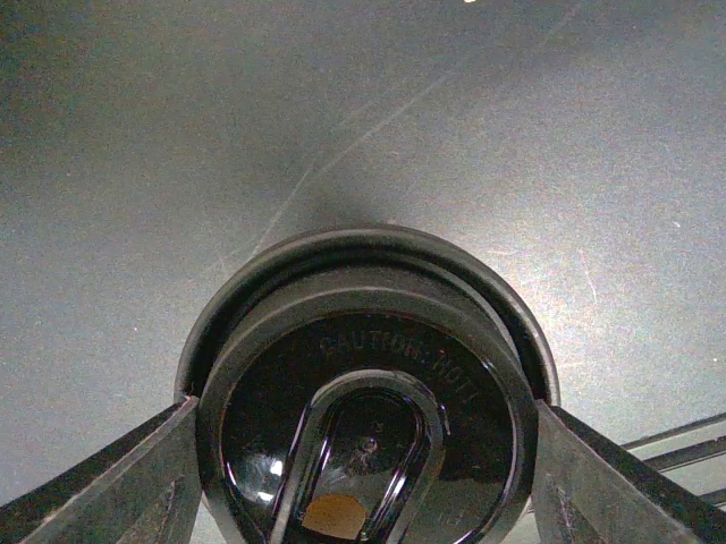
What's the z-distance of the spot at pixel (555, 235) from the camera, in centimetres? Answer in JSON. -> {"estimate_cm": 20.4}
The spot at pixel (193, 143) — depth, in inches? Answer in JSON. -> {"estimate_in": 7.7}
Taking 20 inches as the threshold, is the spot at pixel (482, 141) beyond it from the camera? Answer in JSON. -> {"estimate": false}
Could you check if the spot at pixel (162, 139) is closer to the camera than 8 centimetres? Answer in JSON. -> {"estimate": false}
